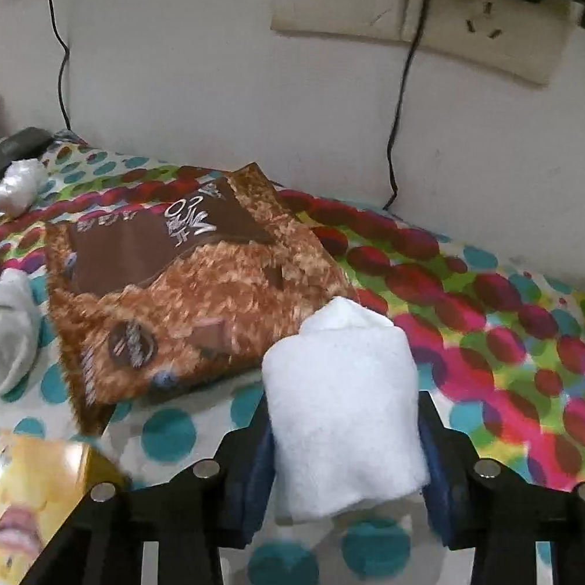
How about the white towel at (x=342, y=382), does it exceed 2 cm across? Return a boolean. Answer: True
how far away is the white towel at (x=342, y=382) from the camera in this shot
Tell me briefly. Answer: In camera coordinates, the white towel at (x=342, y=382) has a depth of 9.9 cm.
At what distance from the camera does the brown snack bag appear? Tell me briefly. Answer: The distance between the lens and the brown snack bag is 13.1 cm.
